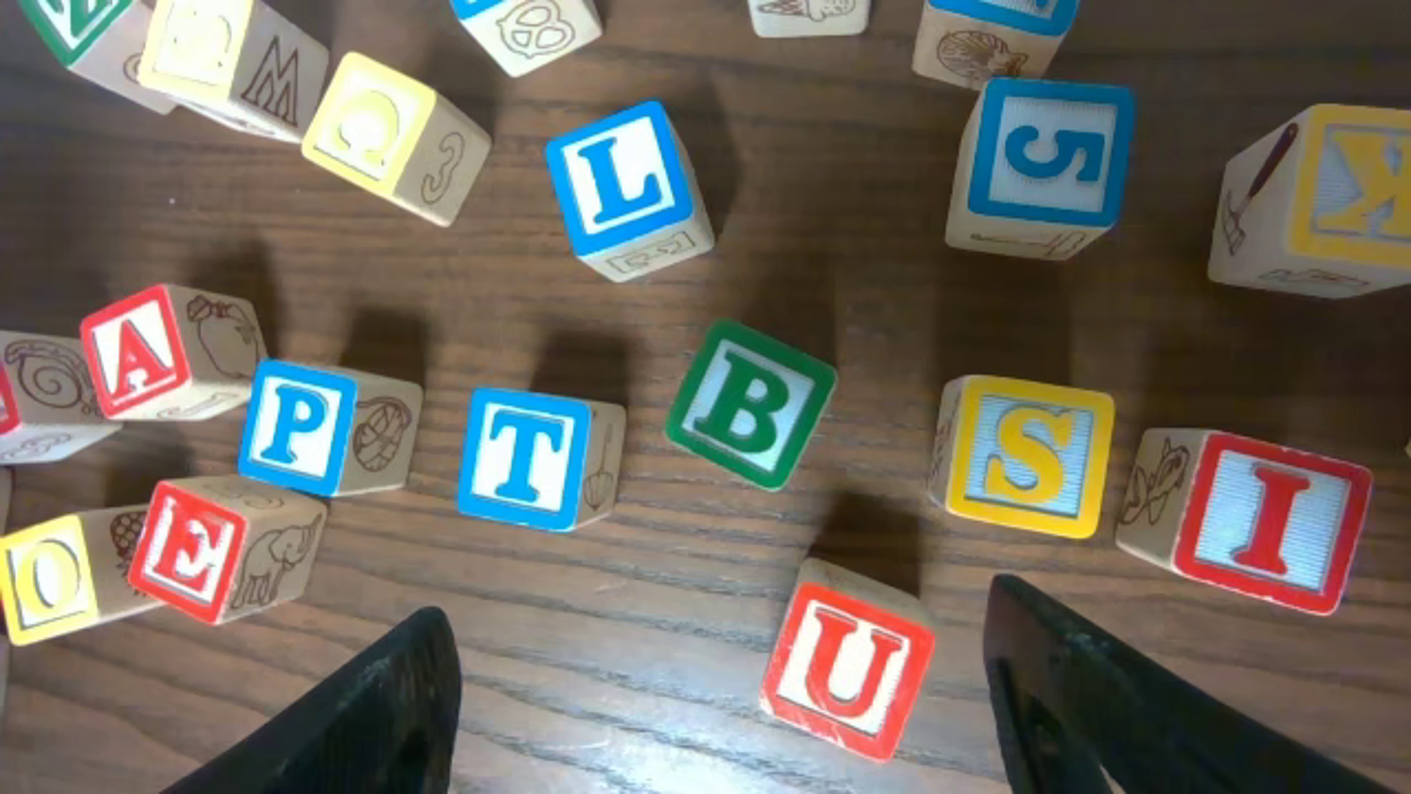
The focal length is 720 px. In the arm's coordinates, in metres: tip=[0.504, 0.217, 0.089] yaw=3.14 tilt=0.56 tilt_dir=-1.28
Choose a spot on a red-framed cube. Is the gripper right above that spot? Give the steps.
Red-framed cube: at (173, 342)
Where the gripper would land: (764, 566)
Error right in the picture ≈ -0.152 m
Error up in the picture ≈ 0.057 m
Picture right, in the arm's axes = (cos(yaw), sin(yaw)) = (cos(3.14), sin(3.14)) = (-1.000, 0.002)
Picture up, in the arm's axes = (-sin(yaw), cos(yaw)) = (-0.002, -1.000)
Move = error right × picture right + error up × picture up = -0.152 × (-1.000, 0.002) + 0.057 × (-0.002, -1.000) = (0.152, -0.057) m
Target = tip + move = (0.504, 0.217) + (0.152, -0.057) = (0.656, 0.160) m
Length of the move = √(0.152² + (-0.057)²) = 0.162 m
Lined up (within 0.02 m)? 0.162 ≥ 0.02, so no
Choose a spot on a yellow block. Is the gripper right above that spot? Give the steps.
Yellow block: at (1030, 426)
Where the gripper would land: (764, 566)
Error right in the picture ≈ 0.058 m
Error up in the picture ≈ 0.033 m
Picture right, in the arm's axes = (cos(yaw), sin(yaw)) = (cos(3.14), sin(3.14)) = (-1.000, 0.002)
Picture up, in the arm's axes = (-sin(yaw), cos(yaw)) = (-0.002, -1.000)
Move = error right × picture right + error up × picture up = 0.058 × (-1.000, 0.002) + 0.033 × (-0.002, -1.000) = (-0.058, -0.033) m
Target = tip + move = (0.504, 0.217) + (-0.058, -0.033) = (0.446, 0.184) m
Length of the move = √((-0.058)² + (-0.033)²) = 0.067 m
Lined up (within 0.02 m)? 0.067 ≥ 0.02, so no
